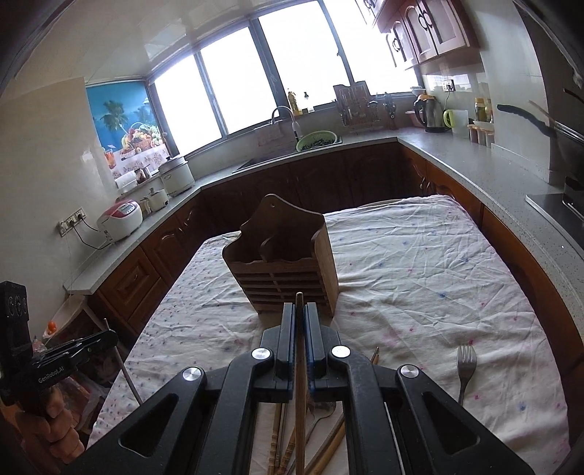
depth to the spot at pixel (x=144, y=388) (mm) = 286
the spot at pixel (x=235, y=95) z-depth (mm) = 1749
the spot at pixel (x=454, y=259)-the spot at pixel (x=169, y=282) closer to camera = spot at pixel (x=454, y=259)
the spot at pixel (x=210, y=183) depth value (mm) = 1519
